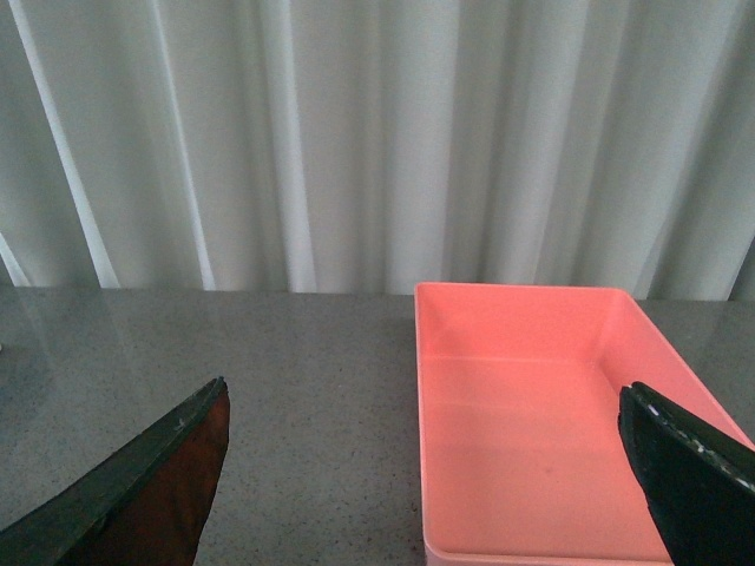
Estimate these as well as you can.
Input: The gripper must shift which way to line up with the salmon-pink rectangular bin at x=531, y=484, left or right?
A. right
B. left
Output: A.
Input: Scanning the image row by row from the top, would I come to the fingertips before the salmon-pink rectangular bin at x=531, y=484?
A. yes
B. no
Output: A.
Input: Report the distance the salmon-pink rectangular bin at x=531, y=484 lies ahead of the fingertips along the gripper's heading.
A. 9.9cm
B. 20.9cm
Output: B.
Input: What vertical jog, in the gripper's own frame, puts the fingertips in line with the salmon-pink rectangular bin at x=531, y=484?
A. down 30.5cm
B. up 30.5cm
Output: A.
